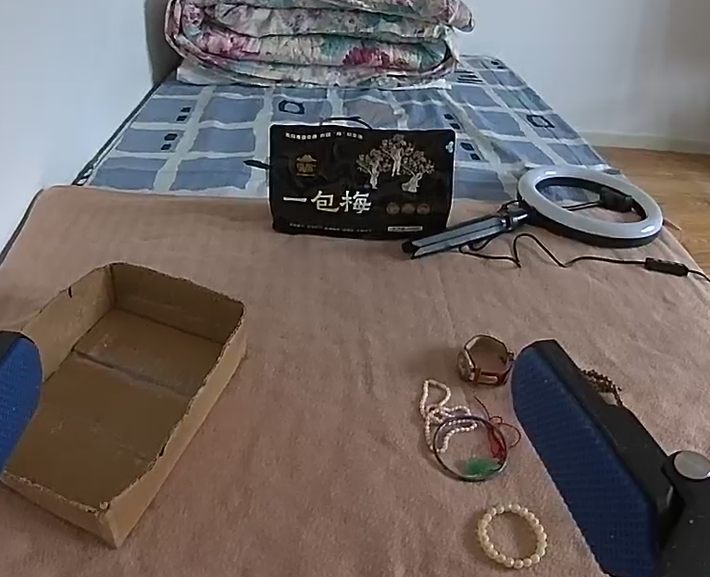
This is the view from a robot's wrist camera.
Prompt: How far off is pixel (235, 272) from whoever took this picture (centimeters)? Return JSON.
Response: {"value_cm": 68}

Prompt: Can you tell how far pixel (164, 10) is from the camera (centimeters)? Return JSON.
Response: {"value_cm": 130}

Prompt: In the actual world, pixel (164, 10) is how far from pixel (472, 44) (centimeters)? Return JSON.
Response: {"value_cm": 102}

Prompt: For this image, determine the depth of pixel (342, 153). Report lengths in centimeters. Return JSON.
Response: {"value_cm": 70}

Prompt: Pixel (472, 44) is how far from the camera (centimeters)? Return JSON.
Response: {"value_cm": 177}

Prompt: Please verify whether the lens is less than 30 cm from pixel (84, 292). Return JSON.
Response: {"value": false}

